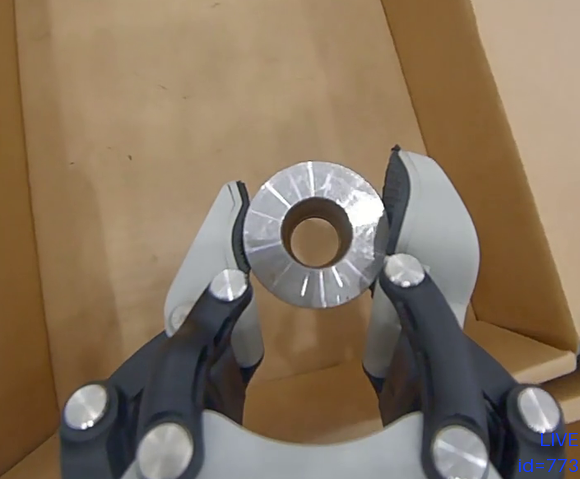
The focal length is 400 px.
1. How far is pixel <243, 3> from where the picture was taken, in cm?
20.8 cm
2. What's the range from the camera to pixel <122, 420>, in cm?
7.8 cm
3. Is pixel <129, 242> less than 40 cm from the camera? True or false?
true
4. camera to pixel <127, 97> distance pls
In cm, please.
20.7 cm
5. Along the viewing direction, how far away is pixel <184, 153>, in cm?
20.5 cm
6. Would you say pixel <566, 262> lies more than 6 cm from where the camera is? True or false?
true
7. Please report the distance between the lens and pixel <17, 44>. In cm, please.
20.9 cm
